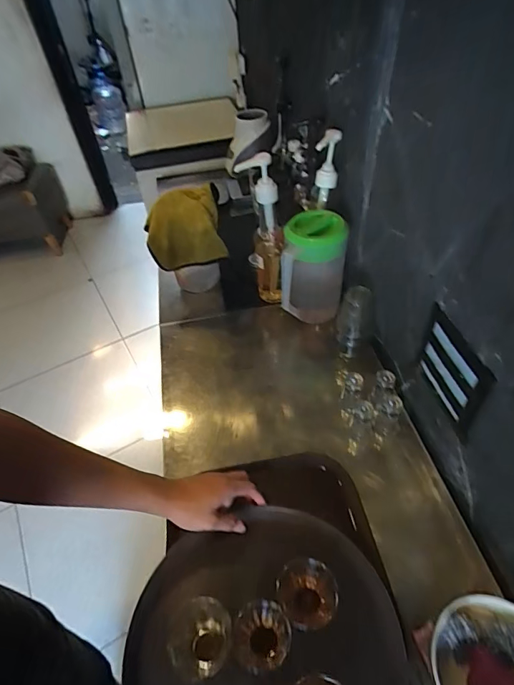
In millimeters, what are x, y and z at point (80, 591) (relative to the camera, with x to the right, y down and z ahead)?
(-544, 769, 1260)

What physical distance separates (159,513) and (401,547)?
1.260ft

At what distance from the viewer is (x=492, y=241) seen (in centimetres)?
46.7

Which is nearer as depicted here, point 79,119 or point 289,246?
point 289,246

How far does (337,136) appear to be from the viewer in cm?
80.8

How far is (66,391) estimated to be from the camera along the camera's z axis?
2041 millimetres

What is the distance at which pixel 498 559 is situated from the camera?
575 mm

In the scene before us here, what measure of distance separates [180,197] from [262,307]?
0.32 meters

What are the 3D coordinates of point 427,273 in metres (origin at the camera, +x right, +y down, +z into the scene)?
(0.258, -0.105, 0.622)

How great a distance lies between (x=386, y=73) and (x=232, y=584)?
0.77 m

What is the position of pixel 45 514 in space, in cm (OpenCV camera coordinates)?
(-70.1, 57.1, 135.6)

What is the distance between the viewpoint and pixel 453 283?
0.55 meters

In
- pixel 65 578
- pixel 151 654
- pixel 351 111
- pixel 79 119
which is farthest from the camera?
pixel 79 119

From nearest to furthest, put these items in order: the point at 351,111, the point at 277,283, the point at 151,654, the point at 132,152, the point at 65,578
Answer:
1. the point at 151,654
2. the point at 351,111
3. the point at 277,283
4. the point at 65,578
5. the point at 132,152

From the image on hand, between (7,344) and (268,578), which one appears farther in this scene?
(7,344)

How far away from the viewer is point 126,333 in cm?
207.9

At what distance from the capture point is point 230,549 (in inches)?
23.76

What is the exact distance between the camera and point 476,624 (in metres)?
0.49

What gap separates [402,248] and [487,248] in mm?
218

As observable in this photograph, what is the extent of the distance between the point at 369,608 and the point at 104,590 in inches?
40.73

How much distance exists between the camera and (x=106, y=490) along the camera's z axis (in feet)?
1.66

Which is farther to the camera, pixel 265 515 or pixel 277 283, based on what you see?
pixel 277 283

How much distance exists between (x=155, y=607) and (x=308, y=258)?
2.067 feet
